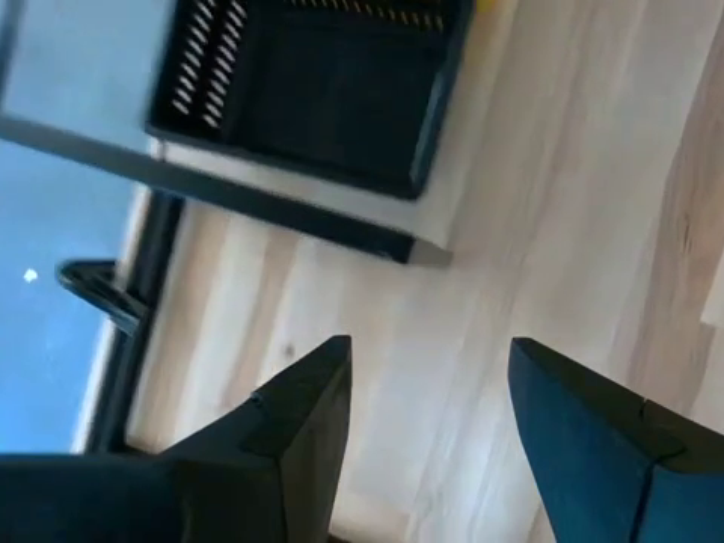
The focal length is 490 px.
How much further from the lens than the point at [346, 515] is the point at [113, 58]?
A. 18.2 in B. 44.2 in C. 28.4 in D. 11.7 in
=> B
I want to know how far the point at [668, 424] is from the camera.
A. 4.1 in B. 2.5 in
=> B
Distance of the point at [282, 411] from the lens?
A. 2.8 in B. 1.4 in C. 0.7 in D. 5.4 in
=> A
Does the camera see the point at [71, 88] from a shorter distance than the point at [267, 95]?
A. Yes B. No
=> B
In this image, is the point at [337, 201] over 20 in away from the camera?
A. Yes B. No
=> B
